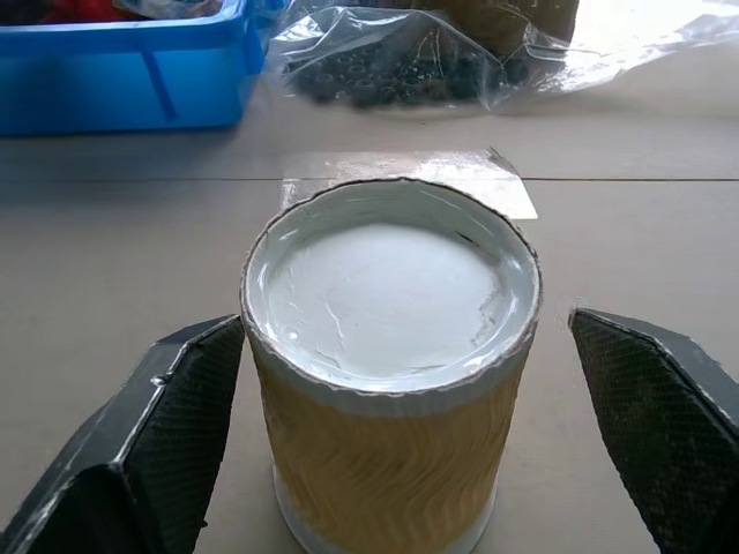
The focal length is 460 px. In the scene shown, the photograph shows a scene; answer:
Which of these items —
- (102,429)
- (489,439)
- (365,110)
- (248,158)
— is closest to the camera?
(102,429)

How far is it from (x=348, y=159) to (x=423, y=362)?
0.197 meters

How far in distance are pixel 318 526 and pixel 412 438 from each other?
0.046 meters

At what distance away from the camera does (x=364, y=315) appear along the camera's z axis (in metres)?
0.081

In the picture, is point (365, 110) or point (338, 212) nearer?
point (338, 212)

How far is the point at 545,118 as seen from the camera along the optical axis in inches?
10.69

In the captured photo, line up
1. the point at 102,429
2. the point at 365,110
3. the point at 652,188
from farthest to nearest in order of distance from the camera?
the point at 365,110
the point at 652,188
the point at 102,429

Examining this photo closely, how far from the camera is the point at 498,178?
0.766 ft

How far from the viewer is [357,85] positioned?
11.23 inches

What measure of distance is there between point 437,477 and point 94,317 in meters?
0.158

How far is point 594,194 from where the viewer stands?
0.222 metres

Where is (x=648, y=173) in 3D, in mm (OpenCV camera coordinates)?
(146, -53, 230)

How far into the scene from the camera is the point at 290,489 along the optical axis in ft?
0.345

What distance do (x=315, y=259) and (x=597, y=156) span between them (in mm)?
213

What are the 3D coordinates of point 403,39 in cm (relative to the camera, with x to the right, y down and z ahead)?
(2.4, -14.1, 26.8)

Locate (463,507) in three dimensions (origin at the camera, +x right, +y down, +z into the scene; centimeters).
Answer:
(2.2, 5.1, 10.0)

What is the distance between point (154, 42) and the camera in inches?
8.86

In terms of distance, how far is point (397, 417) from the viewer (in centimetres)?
7.0

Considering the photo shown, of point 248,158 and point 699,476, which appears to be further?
point 248,158

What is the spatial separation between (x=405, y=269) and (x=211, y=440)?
0.154ft

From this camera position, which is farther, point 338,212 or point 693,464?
point 338,212

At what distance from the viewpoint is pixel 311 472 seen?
8.9 cm

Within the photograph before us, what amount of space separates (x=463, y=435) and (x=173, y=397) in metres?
0.049
